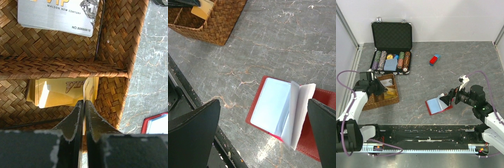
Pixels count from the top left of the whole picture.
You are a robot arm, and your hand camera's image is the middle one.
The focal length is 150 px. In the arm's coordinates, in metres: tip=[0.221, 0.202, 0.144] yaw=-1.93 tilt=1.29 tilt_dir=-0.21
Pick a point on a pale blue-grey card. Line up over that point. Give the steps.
Pale blue-grey card: at (271, 105)
Spot straight below the gripper: (293, 116)
Gap right in the image ≈ -0.049 m
Gap up in the image ≈ 0.029 m
Image right, in the arm's axes = (cos(yaw), sin(yaw)) = (cos(-1.93), sin(-1.93)) = (-0.352, -0.936)
Image up, in the arm's axes = (-sin(yaw), cos(yaw)) = (0.936, -0.352)
Move = gap right * image right + gap up * image up = -0.049 * (-0.352, -0.936) + 0.029 * (0.936, -0.352) = (0.044, 0.036) m
Goal = tip + move = (0.221, 0.202) + (0.044, 0.036) = (0.265, 0.238) m
Length of the move = sqrt(0.044^2 + 0.036^2) = 0.057 m
Lined up to begin with (within 0.02 m)? 0.057 >= 0.02, so no
